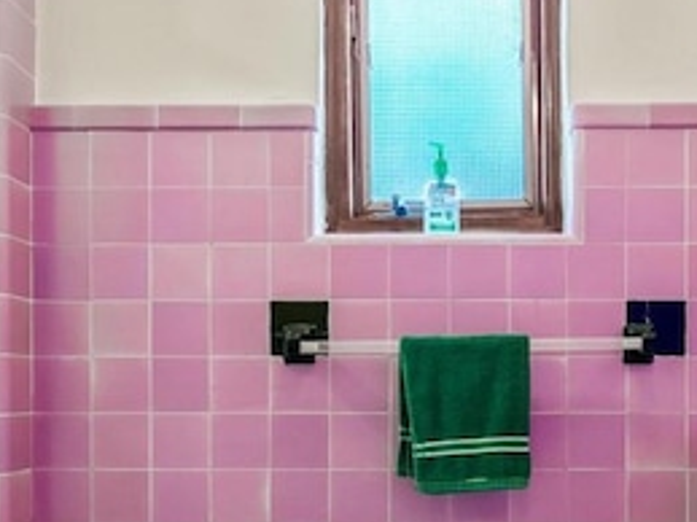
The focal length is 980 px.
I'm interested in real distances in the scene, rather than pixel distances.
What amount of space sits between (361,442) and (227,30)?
785mm

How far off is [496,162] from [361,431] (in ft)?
1.99

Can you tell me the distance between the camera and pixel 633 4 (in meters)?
1.81

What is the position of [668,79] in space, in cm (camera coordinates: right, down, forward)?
(58, -32, 178)

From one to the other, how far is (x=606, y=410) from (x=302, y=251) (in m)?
0.62

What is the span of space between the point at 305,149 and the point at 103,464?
0.67m

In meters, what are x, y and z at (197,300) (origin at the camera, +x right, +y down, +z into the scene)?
(-0.27, 0.08, 1.79)

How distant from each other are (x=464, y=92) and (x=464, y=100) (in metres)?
0.02

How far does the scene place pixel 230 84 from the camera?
185 cm

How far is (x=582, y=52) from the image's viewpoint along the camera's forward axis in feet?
5.93

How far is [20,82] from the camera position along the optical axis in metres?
1.80

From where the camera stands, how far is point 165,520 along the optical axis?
174 cm

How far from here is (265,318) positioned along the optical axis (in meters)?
1.77

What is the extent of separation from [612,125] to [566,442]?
575 millimetres

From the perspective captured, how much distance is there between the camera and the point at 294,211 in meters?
1.80

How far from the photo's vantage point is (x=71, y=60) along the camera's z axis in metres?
1.87

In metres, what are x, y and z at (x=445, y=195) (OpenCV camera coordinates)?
(0.18, -0.12, 1.85)

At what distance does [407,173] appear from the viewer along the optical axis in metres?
1.96

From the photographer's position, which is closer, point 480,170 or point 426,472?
point 426,472
